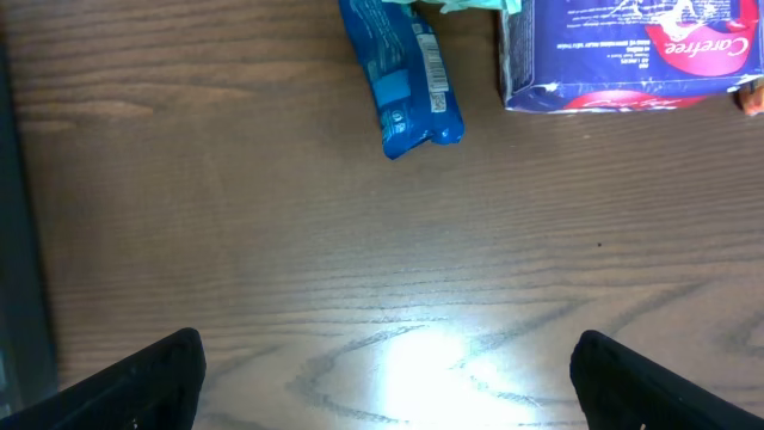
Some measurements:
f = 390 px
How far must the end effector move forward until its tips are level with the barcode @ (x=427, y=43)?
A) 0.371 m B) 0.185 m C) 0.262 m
B
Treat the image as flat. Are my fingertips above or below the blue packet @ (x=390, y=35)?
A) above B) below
B
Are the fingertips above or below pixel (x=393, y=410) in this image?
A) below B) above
B
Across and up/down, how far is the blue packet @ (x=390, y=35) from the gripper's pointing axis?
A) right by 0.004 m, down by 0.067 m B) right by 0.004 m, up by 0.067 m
B
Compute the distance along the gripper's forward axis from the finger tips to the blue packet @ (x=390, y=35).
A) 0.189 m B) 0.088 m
A
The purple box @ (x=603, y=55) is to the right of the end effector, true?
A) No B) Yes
B
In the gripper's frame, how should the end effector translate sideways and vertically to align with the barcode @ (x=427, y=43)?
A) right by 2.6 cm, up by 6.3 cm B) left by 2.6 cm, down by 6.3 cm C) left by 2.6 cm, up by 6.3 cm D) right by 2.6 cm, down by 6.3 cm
A
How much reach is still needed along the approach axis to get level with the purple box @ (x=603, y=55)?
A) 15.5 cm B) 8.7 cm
A
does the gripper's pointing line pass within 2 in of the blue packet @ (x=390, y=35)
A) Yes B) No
B
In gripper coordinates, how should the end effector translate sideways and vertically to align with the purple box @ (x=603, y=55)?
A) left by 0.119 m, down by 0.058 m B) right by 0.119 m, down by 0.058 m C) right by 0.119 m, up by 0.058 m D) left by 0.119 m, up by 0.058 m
C
